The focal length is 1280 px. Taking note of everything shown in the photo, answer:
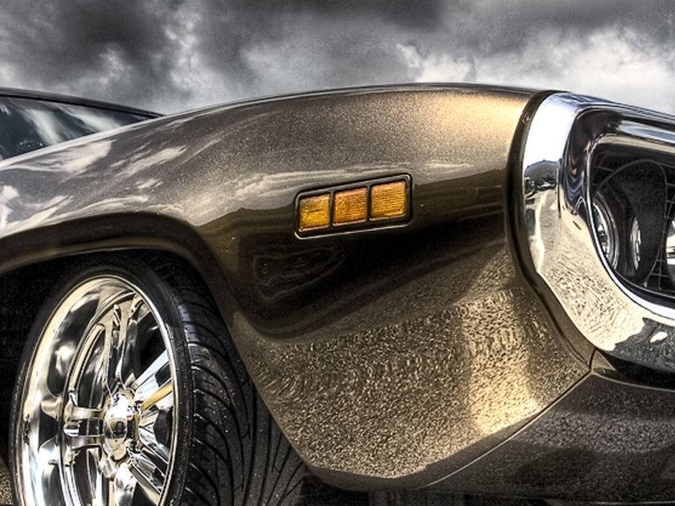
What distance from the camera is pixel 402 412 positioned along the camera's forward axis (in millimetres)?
2168

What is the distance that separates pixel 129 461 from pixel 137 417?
3.6 inches

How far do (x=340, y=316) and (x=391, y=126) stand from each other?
0.34 meters

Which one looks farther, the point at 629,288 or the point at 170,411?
the point at 170,411

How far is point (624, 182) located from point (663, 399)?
41 centimetres

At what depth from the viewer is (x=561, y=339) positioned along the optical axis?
6.58ft

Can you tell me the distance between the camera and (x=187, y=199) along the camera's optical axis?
2441mm

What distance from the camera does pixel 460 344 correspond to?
2080 mm

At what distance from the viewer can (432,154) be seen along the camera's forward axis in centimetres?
213

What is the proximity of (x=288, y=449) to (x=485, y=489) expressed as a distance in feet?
1.35

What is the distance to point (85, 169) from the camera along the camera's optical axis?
2748 mm

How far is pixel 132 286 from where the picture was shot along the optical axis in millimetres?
2605

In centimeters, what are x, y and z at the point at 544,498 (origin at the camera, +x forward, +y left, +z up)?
(232, -38, -45)

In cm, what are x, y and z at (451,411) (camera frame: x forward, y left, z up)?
(211, -19, -26)

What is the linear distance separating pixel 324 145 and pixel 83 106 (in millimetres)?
1934

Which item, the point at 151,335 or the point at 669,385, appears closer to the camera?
the point at 669,385

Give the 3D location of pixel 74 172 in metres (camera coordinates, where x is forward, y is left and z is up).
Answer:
(2.77, 0.57, 0.17)

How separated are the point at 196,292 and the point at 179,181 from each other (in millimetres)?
222

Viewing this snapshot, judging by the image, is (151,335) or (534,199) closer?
(534,199)

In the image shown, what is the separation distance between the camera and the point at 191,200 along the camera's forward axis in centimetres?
243

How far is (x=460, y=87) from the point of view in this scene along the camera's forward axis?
2220mm
